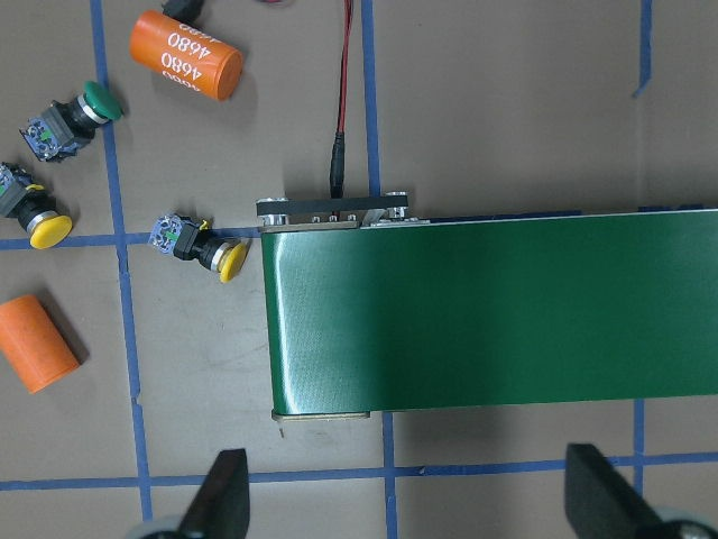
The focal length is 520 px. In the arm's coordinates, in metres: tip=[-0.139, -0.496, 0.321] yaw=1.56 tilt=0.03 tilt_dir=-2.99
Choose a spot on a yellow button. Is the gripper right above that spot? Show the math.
Yellow button: at (51, 230)
Where the gripper would land: (382, 318)
Offset right in the image ≈ -0.290 m
Offset up in the image ≈ 0.075 m
Image right, in the arm's axes = (cos(yaw), sin(yaw)) = (cos(1.56), sin(1.56)) = (0.011, 1.000)
Image up, in the arm's axes = (-sin(yaw), cos(yaw)) = (-1.000, 0.011)
Move = offset right · image right + offset up · image up = -0.290 · (0.011, 1.000) + 0.075 · (-1.000, 0.011) = (-0.078, -0.289) m
Target = tip + move = (-0.139, -0.496) + (-0.078, -0.289) = (-0.217, -0.785) m
Distance to move = √((-0.078)² + (-0.289)²) = 0.299 m
Lined up (within 0.02 m)? 0.299 ≥ 0.02, so no
